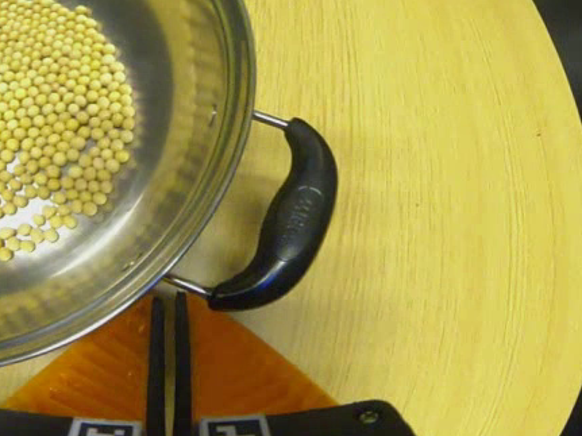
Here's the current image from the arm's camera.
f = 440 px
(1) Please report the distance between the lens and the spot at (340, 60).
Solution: Close to 0.26 metres.
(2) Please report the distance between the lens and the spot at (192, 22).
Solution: Close to 0.17 metres.
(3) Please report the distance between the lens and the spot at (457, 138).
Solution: Close to 0.27 metres.
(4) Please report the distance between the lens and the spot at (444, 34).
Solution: Close to 0.30 metres.
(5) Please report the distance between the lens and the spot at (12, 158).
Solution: Close to 0.16 metres.
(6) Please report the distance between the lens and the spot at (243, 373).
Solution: Close to 0.11 metres.
